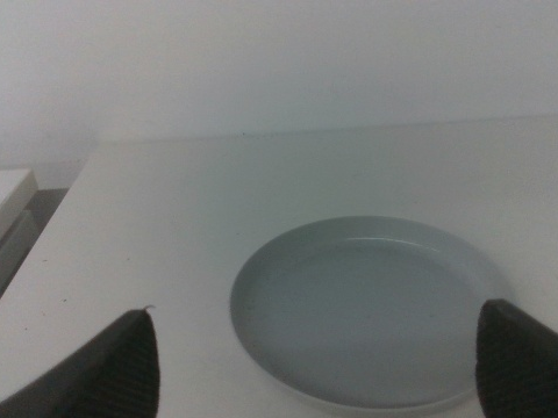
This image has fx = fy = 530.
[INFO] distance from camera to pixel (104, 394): 4 inches
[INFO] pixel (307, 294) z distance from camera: 15 inches
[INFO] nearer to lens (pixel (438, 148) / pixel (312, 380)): pixel (312, 380)
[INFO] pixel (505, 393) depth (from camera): 4 inches
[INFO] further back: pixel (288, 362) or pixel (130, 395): pixel (288, 362)
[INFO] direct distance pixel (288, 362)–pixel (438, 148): 13 inches
